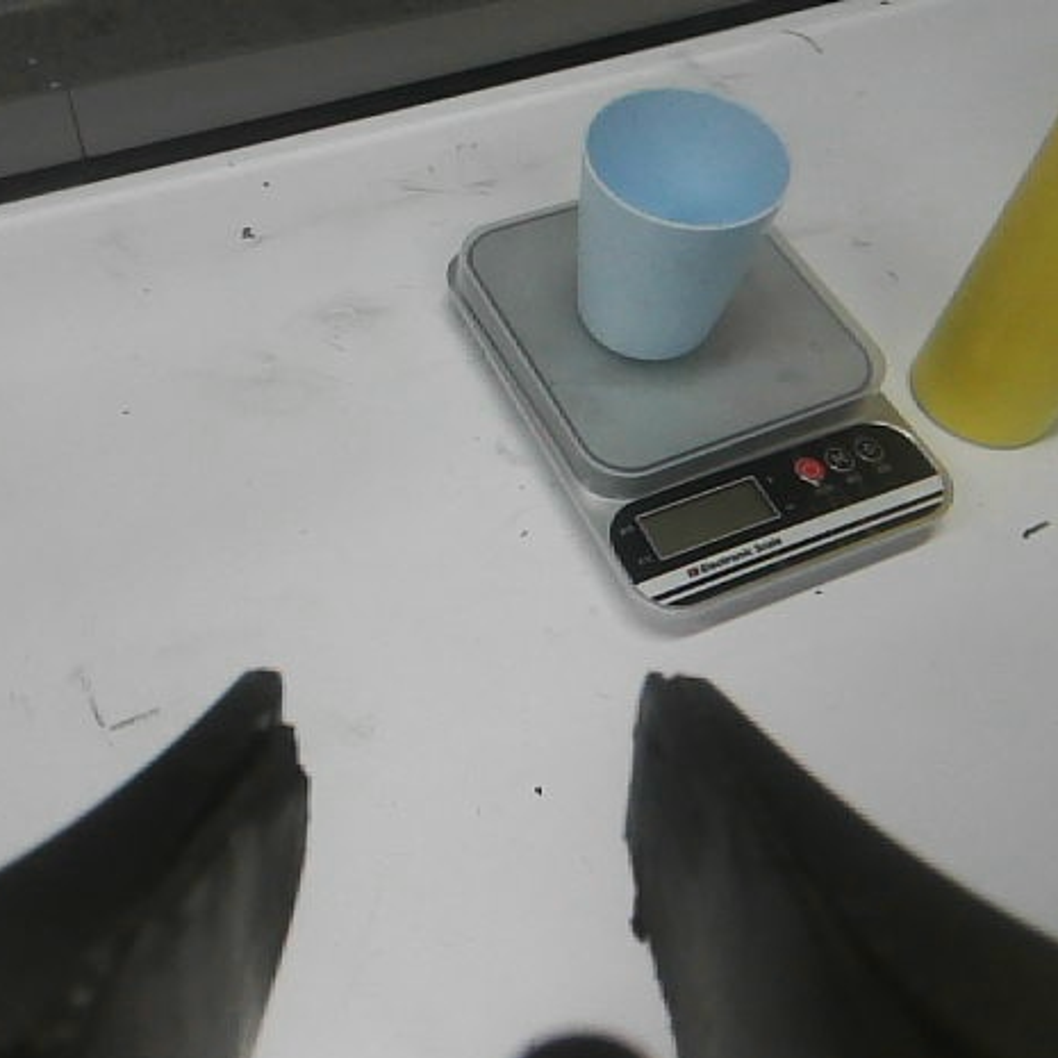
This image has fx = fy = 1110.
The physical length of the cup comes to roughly 10.0 centimetres.
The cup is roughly 6.5 centimetres across.
